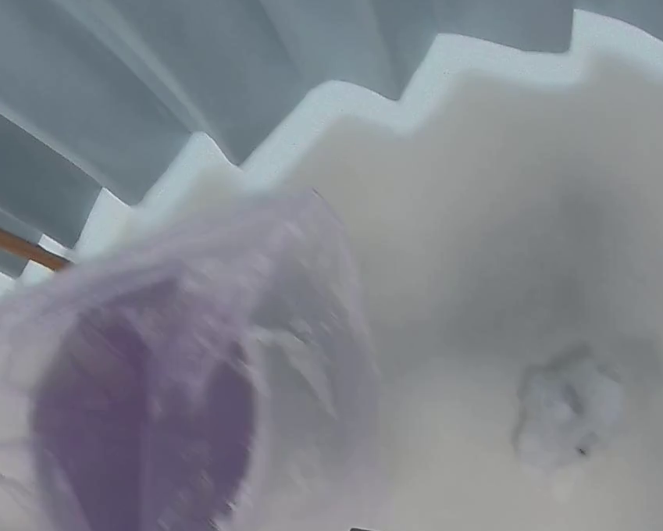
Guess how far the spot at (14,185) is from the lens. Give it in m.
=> Approx. 0.519 metres.
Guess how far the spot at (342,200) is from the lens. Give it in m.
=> Approx. 0.540 metres.
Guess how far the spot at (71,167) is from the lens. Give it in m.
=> Approx. 0.597 metres.
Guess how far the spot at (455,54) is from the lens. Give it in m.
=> Approx. 0.572 metres.
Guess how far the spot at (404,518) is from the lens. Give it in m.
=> Approx. 0.361 metres.
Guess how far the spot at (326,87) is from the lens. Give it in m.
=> Approx. 0.596 metres.
